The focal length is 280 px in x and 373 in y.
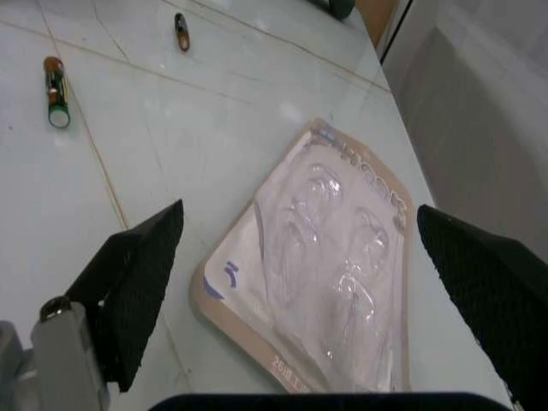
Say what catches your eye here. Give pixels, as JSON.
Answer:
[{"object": "clear blister pack", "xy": [317, 265]}]

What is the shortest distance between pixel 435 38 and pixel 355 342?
1491 millimetres

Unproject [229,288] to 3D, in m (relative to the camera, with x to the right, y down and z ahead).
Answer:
(-0.019, 0.028, 0.127)

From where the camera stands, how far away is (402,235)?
198 millimetres

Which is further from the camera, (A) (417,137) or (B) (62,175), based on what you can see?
(A) (417,137)

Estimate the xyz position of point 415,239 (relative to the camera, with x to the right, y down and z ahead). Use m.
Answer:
(0.111, 0.018, 0.208)

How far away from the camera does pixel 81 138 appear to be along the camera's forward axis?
0.150 meters

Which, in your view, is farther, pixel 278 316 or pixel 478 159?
pixel 478 159

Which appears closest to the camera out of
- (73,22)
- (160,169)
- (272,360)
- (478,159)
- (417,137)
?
(272,360)

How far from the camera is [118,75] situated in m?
0.191

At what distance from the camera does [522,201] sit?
704 mm

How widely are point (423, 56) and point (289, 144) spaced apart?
1420 millimetres

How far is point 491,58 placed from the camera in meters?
0.916

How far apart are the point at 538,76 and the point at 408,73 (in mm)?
719

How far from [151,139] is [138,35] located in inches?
4.08

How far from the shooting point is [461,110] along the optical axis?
0.988m

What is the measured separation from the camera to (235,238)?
0.475 ft

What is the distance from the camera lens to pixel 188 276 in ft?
0.426
